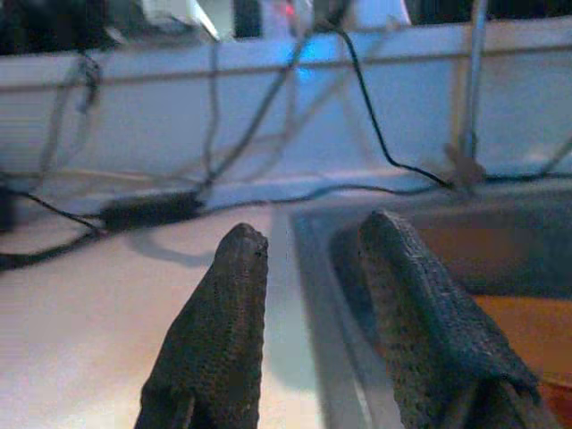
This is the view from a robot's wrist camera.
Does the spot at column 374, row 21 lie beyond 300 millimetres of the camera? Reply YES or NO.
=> YES
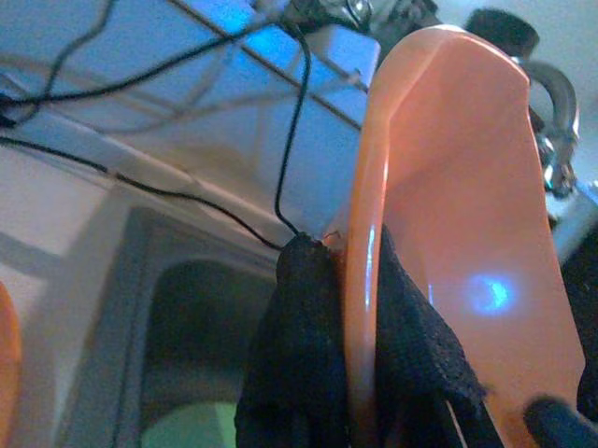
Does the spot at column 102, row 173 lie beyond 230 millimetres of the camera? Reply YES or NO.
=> YES
